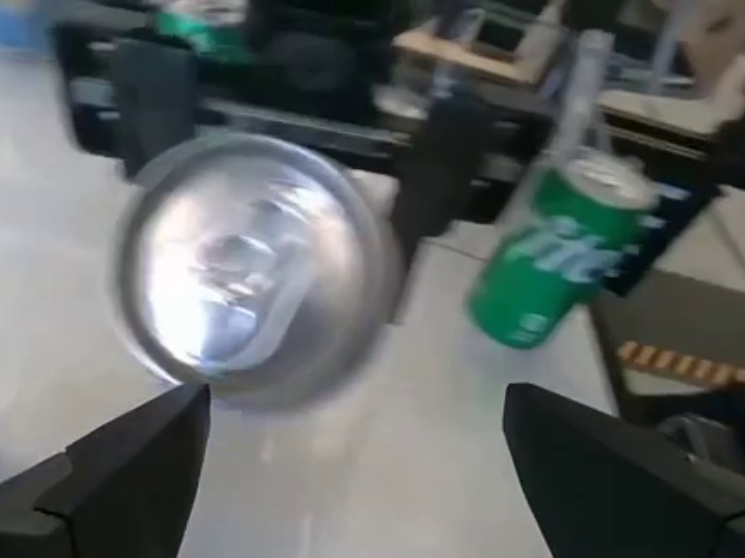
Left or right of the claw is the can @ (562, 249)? right
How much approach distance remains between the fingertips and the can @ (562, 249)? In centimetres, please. 19.9
